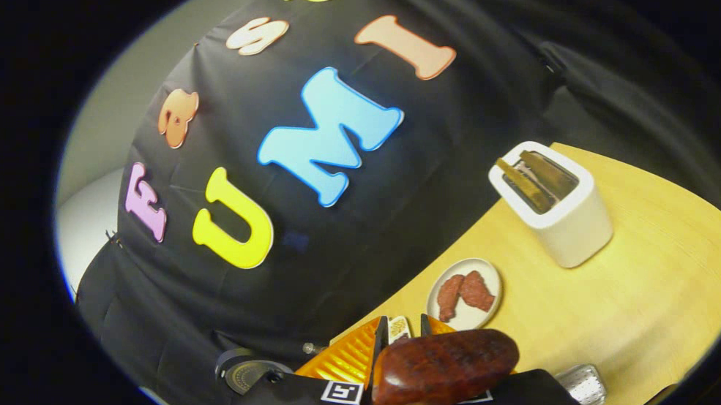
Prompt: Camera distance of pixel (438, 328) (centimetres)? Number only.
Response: 11.0

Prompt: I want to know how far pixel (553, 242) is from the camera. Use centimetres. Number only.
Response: 23.0

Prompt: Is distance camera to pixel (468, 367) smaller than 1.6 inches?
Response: No.

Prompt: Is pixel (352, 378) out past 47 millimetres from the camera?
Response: Yes.

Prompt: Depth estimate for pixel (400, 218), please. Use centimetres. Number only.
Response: 64.2

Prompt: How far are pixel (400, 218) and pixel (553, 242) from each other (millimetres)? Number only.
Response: 437

